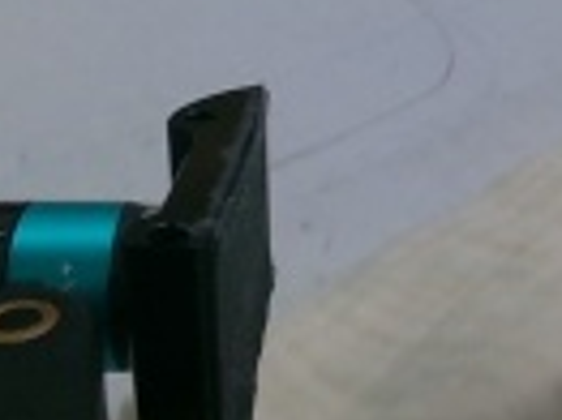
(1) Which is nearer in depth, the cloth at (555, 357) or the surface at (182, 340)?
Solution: The surface at (182, 340) is the nearer one.
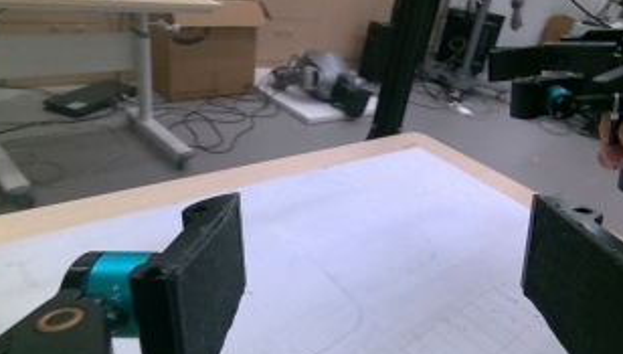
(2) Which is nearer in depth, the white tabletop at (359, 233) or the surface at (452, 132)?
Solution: The white tabletop at (359, 233) is the nearer one.
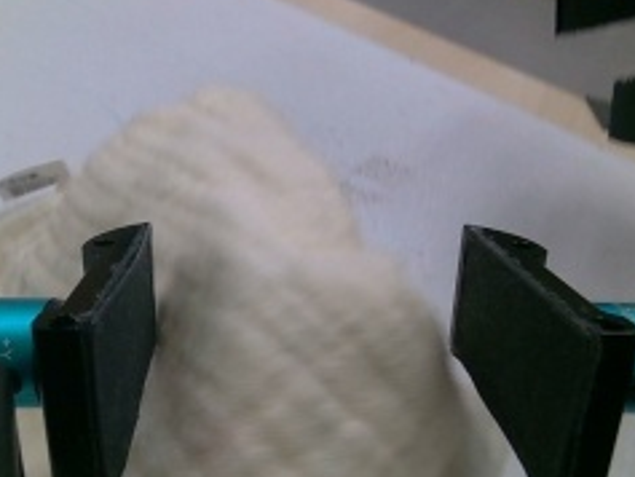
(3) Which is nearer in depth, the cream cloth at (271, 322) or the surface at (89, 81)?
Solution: The cream cloth at (271, 322) is the nearer one.
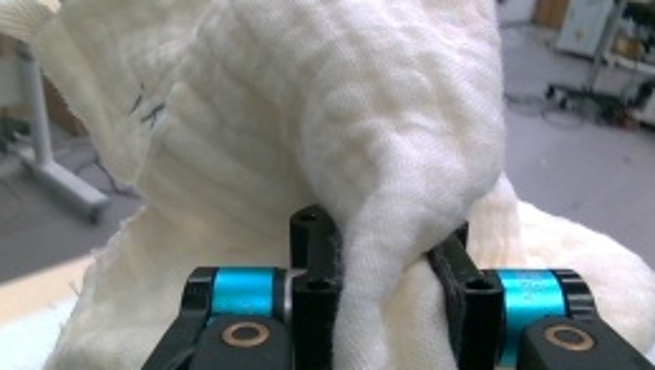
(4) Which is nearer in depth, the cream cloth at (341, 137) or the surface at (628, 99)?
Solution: The cream cloth at (341, 137) is the nearer one.
